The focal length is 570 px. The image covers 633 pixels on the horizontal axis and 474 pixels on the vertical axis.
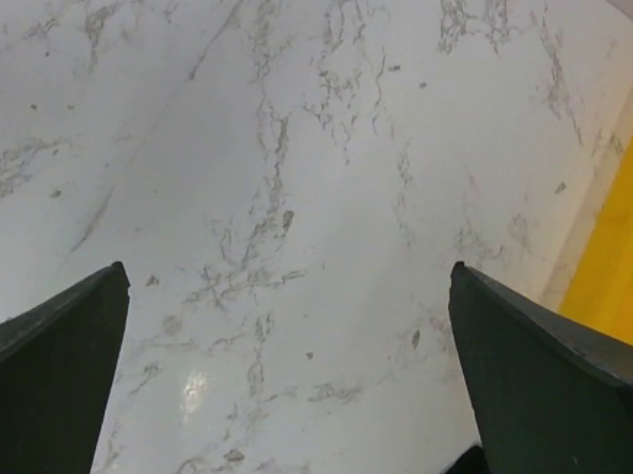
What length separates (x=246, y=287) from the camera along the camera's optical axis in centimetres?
39.3

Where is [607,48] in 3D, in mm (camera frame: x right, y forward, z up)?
(253, 491, 164)

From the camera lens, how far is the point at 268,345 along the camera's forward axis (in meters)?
0.394

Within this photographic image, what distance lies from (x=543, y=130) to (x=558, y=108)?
2.5 centimetres

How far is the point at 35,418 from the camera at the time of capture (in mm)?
96

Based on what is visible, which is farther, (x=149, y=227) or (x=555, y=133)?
(x=555, y=133)

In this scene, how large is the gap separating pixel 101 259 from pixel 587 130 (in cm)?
39.8

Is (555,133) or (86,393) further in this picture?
(555,133)

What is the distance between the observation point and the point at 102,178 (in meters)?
0.371

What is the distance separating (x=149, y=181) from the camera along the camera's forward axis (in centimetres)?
37.9

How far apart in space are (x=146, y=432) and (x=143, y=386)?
0.097ft

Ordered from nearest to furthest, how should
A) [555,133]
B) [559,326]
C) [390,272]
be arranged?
1. [559,326]
2. [390,272]
3. [555,133]

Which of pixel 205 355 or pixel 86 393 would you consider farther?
pixel 205 355

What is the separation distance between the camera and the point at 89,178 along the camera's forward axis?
368 millimetres

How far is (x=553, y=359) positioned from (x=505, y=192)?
1.250ft

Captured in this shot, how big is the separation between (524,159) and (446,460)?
0.238 meters

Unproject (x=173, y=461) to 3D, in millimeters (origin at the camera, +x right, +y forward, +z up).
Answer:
(-93, 373, -145)

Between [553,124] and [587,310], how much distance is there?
6.11 inches

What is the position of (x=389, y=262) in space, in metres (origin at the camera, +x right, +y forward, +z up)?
(0.053, 0.422, -0.018)

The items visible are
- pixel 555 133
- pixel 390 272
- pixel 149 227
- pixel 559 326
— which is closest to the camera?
pixel 559 326

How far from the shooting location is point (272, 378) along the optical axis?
394 mm

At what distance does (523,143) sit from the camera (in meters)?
0.460

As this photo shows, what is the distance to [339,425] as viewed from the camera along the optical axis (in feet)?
1.327
